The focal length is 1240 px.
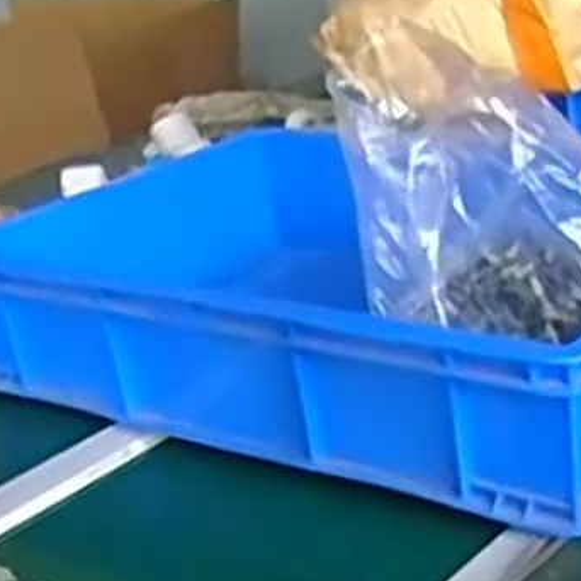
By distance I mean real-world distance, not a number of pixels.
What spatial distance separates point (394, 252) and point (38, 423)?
1.200ft

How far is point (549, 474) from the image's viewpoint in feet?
2.27

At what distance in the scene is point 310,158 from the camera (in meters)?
1.27

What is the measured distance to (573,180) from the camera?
30.75 inches

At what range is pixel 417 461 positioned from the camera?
75.4cm

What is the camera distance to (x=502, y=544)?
2.304 ft

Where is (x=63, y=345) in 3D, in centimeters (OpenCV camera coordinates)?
(-16.8, 4.2, 93.6)

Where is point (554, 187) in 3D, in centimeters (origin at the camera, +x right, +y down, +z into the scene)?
(16.6, -6.4, 78.2)

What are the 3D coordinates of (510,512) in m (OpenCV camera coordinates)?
(0.128, 0.129, 0.710)

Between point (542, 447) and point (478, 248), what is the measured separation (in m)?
0.29

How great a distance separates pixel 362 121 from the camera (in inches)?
34.30

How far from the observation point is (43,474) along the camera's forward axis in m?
0.93

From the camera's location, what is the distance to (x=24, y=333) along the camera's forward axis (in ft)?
3.17

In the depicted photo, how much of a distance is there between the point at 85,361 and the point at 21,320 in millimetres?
67

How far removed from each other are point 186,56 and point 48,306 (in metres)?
1.56

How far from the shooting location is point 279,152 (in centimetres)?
127.3

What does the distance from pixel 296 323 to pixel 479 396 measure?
13.7cm
